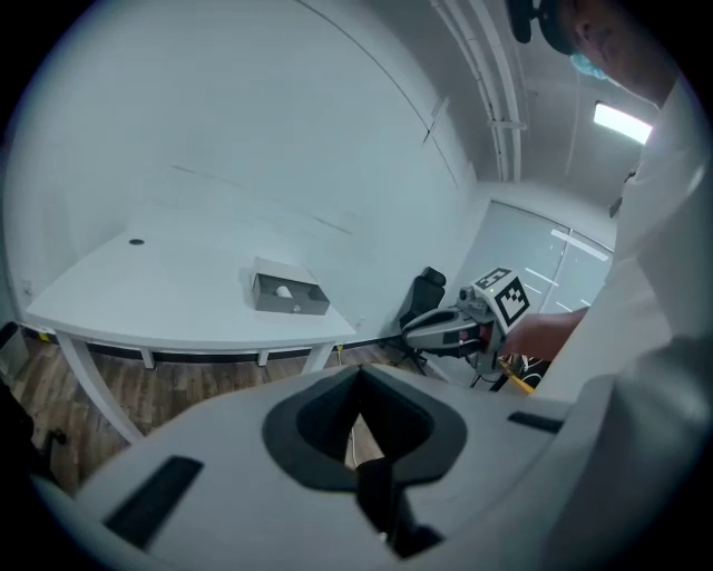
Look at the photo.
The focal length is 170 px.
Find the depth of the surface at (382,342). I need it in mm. about 2063 mm
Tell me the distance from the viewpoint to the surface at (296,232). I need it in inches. about 33.1 in
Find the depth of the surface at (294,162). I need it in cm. about 66.5 cm
